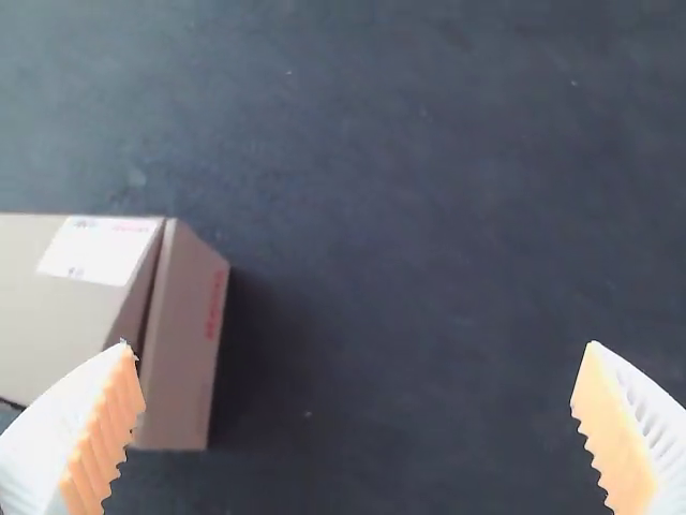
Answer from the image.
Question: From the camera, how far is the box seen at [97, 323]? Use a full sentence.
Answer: The box seen at [97, 323] has a depth from the camera of 26.2 centimetres.

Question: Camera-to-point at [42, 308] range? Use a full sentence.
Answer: From the lens, the point at [42, 308] is about 27.1 centimetres away.

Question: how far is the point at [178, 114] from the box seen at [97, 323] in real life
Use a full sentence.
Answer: The Euclidean distance from the box seen at [97, 323] to the point at [178, 114] measures 23.3 centimetres.

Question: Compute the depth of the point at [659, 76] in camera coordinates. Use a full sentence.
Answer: The point at [659, 76] has a depth from the camera of 38.3 centimetres.

